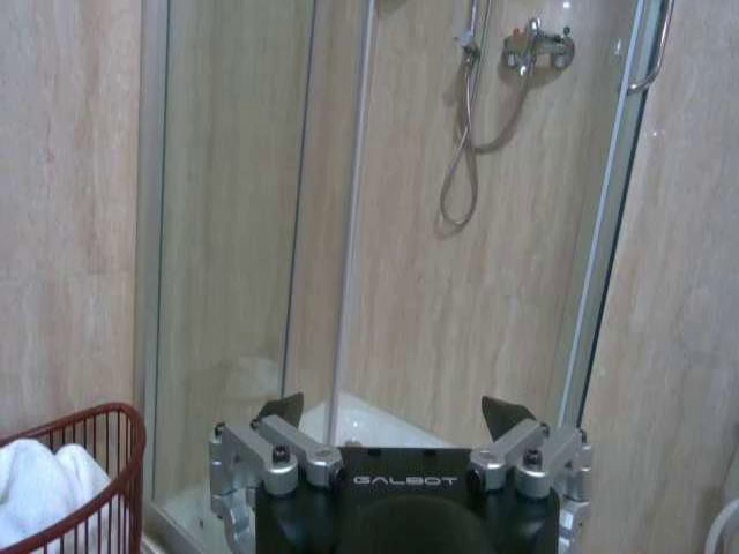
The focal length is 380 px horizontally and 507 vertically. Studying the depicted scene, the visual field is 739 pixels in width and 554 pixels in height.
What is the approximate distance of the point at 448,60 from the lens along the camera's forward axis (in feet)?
4.272

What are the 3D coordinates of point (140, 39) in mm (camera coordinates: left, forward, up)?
(441, 701, 341)

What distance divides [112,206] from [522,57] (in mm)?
1151

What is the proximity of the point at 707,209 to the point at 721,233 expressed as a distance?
0.192 feet

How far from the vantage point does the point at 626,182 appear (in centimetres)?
75.7

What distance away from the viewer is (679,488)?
108.4 centimetres

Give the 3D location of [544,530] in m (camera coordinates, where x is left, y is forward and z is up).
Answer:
(-0.057, 0.127, -0.063)

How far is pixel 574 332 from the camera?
31.21 inches

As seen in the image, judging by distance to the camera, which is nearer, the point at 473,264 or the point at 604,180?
the point at 604,180

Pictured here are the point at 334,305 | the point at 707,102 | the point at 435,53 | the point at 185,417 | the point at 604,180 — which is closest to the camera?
the point at 334,305

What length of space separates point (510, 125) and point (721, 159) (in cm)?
54.6

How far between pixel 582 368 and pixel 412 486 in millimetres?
800

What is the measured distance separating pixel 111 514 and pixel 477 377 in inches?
42.02

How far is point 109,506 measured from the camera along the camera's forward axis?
1.927ft

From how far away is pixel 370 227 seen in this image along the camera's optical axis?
1.463 metres

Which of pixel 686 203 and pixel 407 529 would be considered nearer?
pixel 407 529

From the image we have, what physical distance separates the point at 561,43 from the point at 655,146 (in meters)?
0.347

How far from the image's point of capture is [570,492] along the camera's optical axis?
0.152m

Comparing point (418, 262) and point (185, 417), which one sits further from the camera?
point (418, 262)

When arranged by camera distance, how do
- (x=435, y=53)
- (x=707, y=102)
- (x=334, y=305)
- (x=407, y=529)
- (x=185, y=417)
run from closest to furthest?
(x=407, y=529)
(x=334, y=305)
(x=185, y=417)
(x=707, y=102)
(x=435, y=53)

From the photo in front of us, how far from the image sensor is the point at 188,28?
73.2 cm

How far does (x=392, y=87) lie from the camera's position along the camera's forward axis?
4.591 feet

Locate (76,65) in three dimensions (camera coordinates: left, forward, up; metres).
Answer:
(0.499, 0.626, 0.272)
